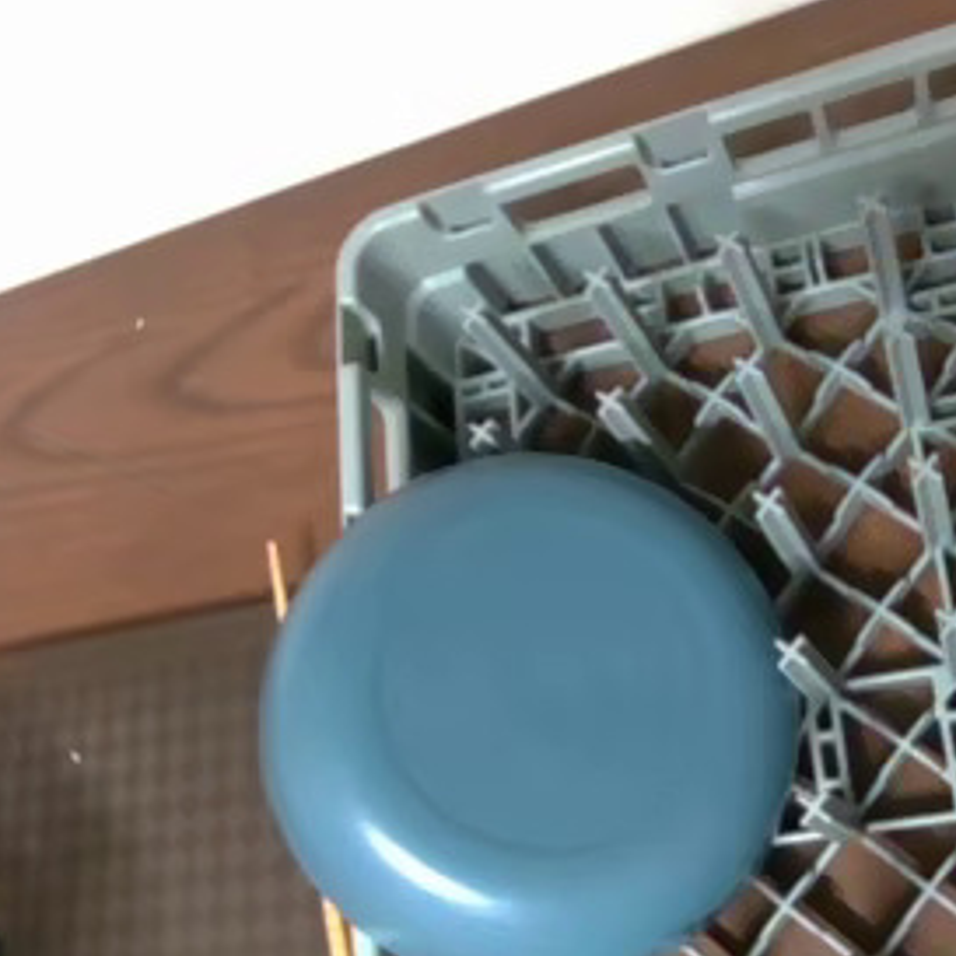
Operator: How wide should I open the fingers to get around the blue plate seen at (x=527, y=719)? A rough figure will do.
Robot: 18 cm
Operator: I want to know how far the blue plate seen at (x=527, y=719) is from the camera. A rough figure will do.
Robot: 38 cm
